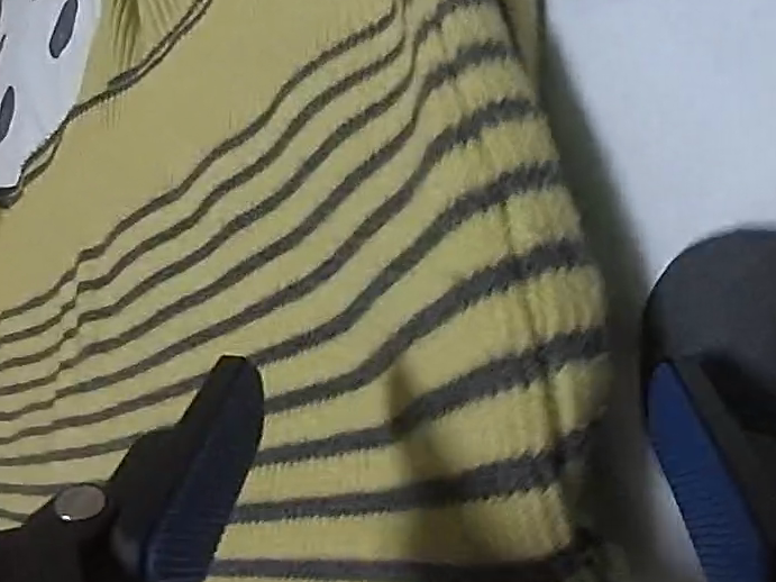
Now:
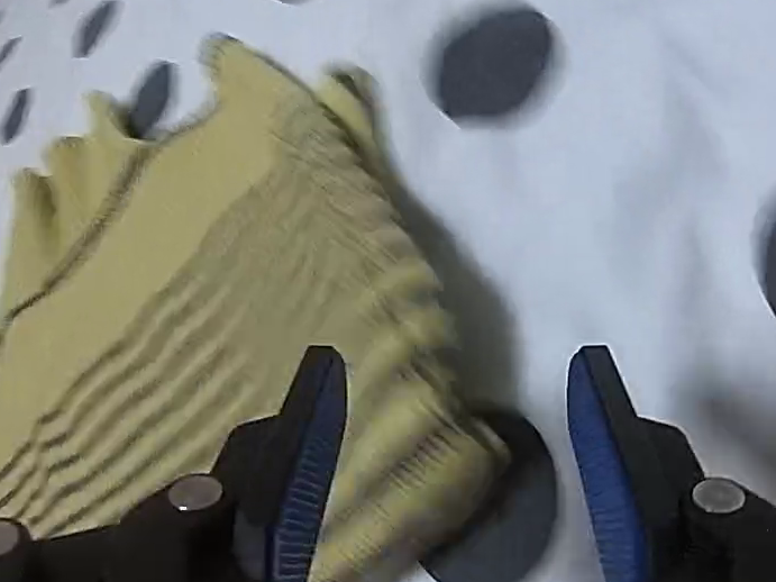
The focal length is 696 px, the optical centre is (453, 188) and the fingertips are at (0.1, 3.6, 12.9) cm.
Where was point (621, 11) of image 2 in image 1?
out of view
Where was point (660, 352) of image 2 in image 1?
out of view
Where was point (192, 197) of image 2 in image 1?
[273, 28]
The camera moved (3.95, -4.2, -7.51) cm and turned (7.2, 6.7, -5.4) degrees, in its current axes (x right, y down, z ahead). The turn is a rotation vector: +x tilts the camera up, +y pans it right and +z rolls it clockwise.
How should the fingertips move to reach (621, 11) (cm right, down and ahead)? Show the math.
In image 1: out of view, so can't triangulate
Estimated depth ~ 27.6 cm
Right of the camera ~ 7.0 cm
Down from the camera ~ -7.3 cm
From the fingertips = (right, down, depth) - fingertips = (7.0, -7.3, 27.6) - (0.1, 3.6, 12.9) = (6.9, -10.9, 14.7) cm
Between the fingers? no
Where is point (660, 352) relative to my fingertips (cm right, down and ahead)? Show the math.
In image 1: out of view, so can't triangulate
Estimated depth ~ 20.9 cm
Right of the camera ~ 6.6 cm
Down from the camera ~ 5.2 cm
From the fingertips = (right, down, depth) - fingertips = (6.6, 5.2, 20.9) - (0.1, 3.6, 12.9) = (6.5, 1.6, 8.0) cm
Between the fingers? no
